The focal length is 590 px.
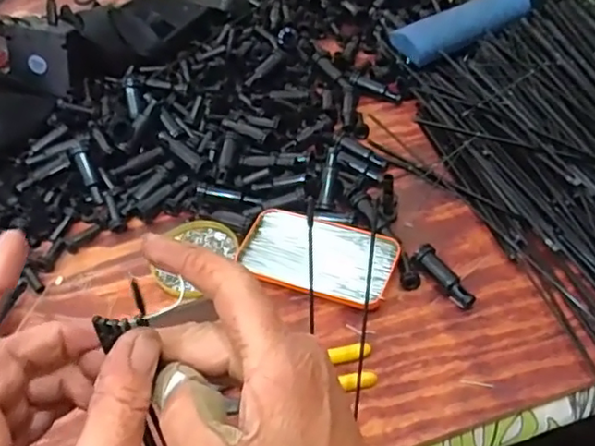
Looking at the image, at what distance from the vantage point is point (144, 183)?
654mm

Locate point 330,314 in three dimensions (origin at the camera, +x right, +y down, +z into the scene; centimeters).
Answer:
(2.9, 8.1, 52.5)

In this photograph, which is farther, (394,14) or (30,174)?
(394,14)

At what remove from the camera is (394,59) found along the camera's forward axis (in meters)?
0.72

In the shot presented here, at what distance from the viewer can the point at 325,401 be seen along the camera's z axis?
9.13 inches

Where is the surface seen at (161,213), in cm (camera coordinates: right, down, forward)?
(-14.3, -1.0, 63.5)

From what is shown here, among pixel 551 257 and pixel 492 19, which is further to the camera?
pixel 492 19

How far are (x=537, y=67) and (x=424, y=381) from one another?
374 millimetres

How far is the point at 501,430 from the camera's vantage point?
465 millimetres

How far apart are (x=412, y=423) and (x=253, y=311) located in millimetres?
270

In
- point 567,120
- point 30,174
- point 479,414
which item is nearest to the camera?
point 479,414

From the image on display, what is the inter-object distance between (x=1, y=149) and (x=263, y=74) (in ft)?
1.02

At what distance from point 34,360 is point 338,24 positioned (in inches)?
26.83

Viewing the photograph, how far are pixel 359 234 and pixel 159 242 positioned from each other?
0.33 meters

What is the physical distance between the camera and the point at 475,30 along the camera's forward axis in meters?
0.69

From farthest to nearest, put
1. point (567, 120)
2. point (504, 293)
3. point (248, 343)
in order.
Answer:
point (567, 120) > point (504, 293) > point (248, 343)

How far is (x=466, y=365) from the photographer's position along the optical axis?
0.48 meters

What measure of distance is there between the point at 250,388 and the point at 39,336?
104mm

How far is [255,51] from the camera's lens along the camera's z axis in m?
0.74

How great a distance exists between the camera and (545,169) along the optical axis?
57.0 cm

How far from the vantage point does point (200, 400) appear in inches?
9.27

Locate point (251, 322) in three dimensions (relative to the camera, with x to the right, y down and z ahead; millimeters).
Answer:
(-18, 39, 235)
